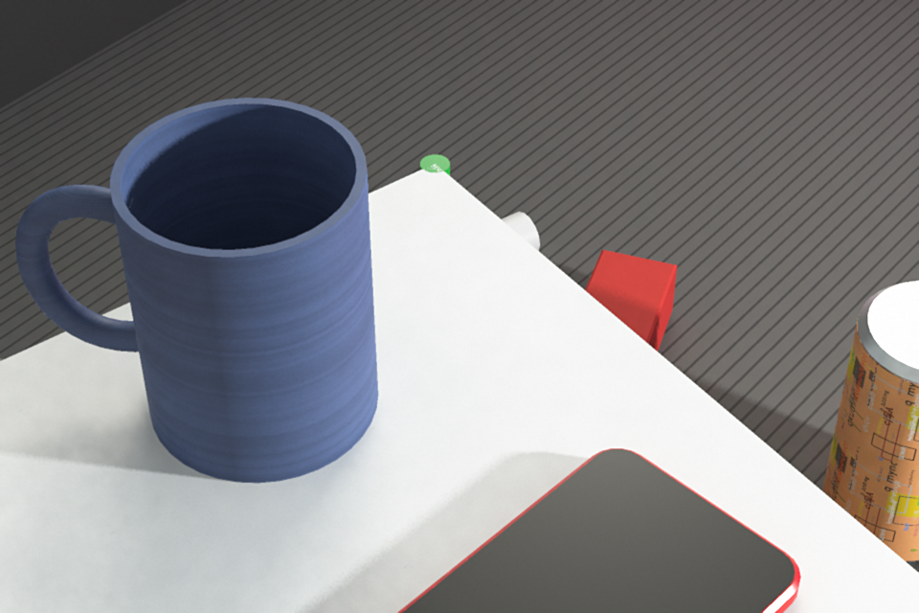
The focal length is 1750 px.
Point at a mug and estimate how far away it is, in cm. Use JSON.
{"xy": [240, 320], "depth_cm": 49.1}
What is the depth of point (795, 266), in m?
0.961
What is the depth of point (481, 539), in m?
0.520
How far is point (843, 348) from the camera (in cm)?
91.3
